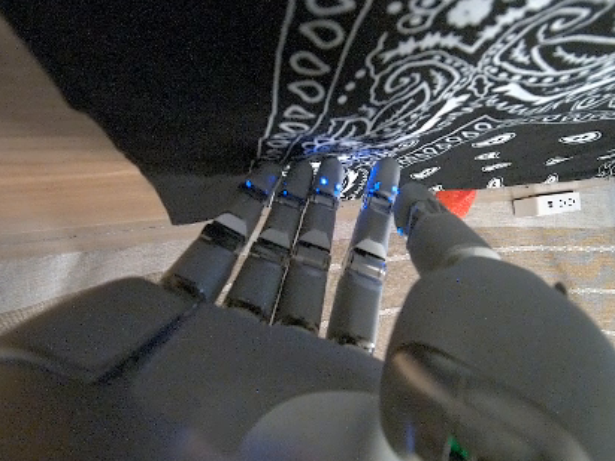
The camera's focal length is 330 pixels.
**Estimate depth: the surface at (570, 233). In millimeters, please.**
860

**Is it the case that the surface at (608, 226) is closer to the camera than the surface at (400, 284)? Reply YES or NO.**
NO

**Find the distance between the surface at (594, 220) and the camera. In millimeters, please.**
860

